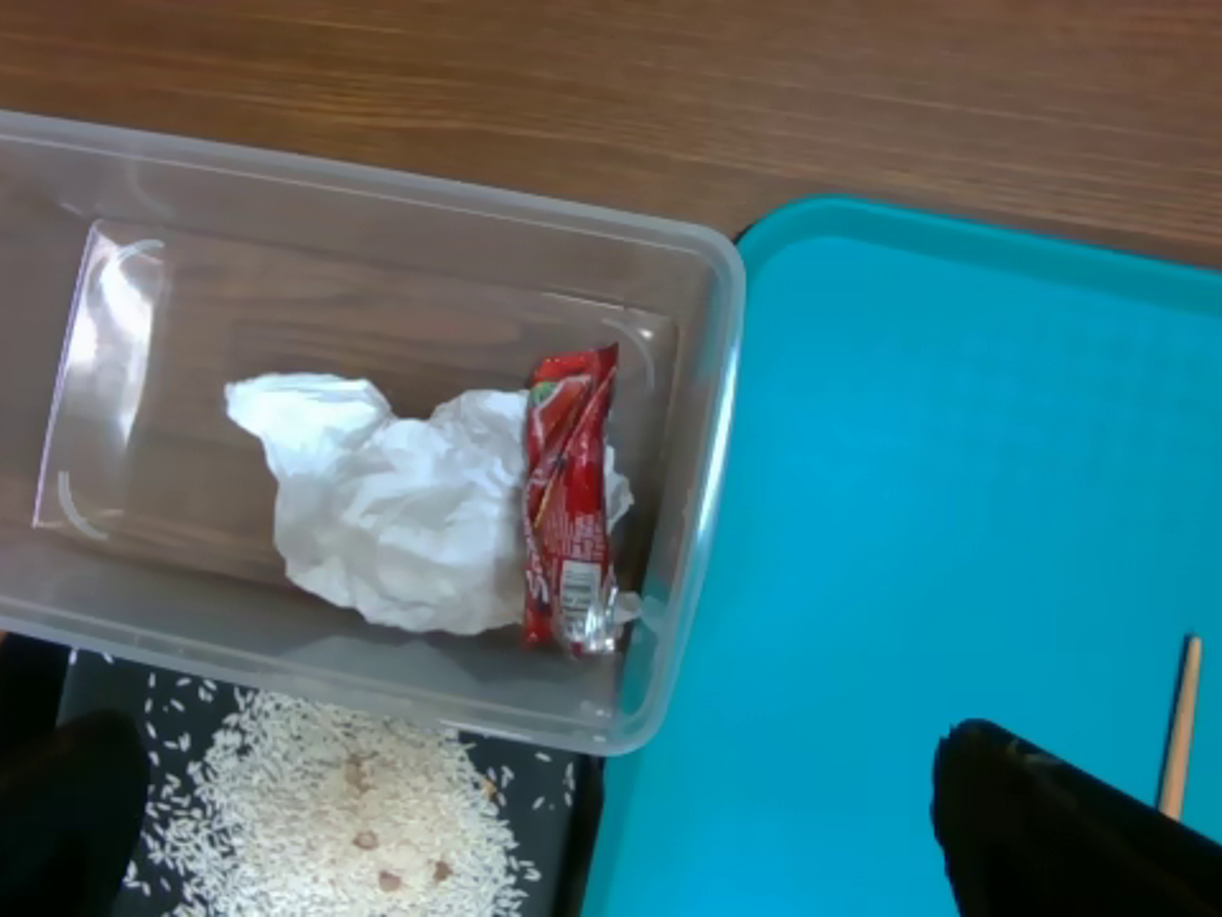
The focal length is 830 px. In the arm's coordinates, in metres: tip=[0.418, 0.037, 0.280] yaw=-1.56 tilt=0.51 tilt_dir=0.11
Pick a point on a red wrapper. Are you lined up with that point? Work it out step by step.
Red wrapper: pixel (574, 380)
Where the gripper would land: (573, 569)
Offset right in the image: about 0.000 m
Offset up in the image: about 0.080 m
Image right, in the arm's axes = (cos(yaw), sin(yaw)) = (cos(-1.56), sin(-1.56)) = (0.011, -1.000)
Image up, in the arm's axes = (-sin(yaw), cos(yaw)) = (1.000, 0.011)
Move = offset right * image right + offset up * image up = 0.000 * (0.011, -1.000) + 0.080 * (1.000, 0.011) = (0.080, 0.001) m
New position = tip + move = (0.418, 0.037) + (0.080, 0.001) = (0.498, 0.038) m
Length of the move = sqrt(0.080^2 + 0.001^2) = 0.080 m
Lined up (within 0.02 m)? 0.080 >= 0.02, so no
